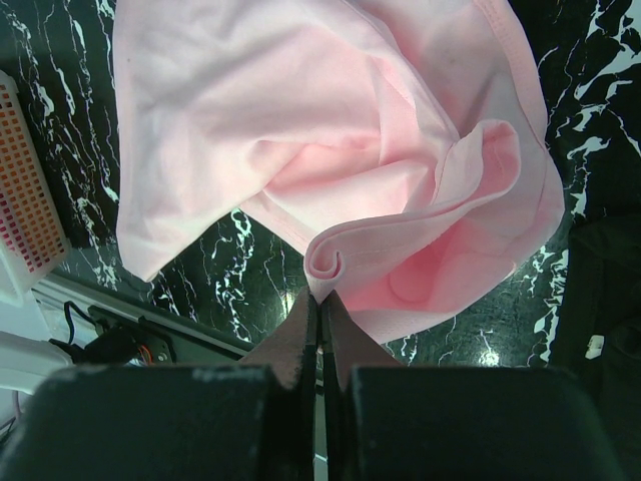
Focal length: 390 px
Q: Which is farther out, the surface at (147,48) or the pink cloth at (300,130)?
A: the surface at (147,48)
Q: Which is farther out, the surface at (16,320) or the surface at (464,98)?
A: the surface at (16,320)
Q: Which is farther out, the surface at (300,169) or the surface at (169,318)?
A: the surface at (169,318)
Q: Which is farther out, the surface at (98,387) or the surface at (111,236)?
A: the surface at (111,236)
